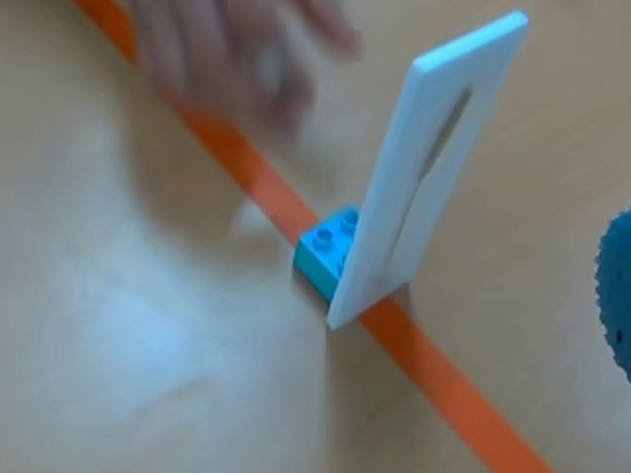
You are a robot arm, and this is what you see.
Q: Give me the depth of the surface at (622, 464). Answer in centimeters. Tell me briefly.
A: Somewhere near 32.0 cm.
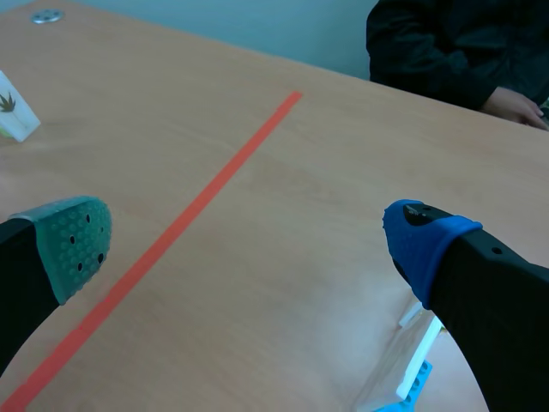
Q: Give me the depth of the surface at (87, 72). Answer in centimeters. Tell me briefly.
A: Somewhere near 64.7 cm.
